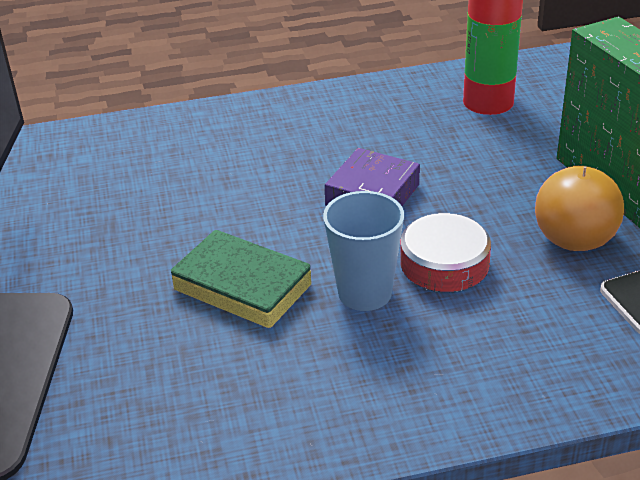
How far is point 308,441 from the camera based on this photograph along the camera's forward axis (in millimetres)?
828

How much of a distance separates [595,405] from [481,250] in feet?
0.600

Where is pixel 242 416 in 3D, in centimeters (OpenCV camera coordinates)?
(-6.4, 14.6, 85.1)

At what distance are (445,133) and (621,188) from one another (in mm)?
226

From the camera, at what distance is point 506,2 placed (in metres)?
1.118

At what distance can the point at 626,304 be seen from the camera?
92.7 cm

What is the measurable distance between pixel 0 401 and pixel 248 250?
0.868ft

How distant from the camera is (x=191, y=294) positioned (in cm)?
96.7

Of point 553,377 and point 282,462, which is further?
point 553,377

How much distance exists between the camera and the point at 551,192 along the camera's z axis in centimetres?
97.0

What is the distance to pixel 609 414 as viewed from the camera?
0.837 metres

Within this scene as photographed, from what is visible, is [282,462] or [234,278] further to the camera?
[234,278]

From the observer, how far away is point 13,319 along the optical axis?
3.090 feet

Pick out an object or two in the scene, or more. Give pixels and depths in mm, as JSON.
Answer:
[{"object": "box", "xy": [374, 176], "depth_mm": 1066}, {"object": "can", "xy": [445, 253], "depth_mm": 952}]

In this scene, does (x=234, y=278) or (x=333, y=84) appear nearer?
(x=234, y=278)

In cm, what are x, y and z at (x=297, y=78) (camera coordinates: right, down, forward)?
(-6.7, -48.1, 306.2)

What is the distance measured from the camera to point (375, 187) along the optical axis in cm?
105.0

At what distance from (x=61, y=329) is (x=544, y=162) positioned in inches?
21.35
